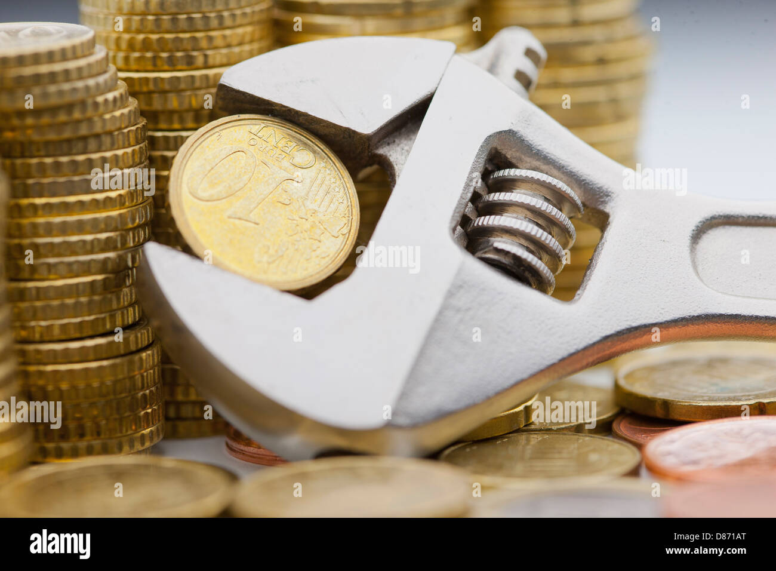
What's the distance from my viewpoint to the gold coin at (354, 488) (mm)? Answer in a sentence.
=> It's about 149 mm away.
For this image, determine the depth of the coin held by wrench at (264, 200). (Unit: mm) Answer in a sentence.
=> The coin held by wrench at (264, 200) sits about 168 mm away.
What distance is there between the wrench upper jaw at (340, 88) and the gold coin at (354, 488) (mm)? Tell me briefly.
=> 47 mm or so.
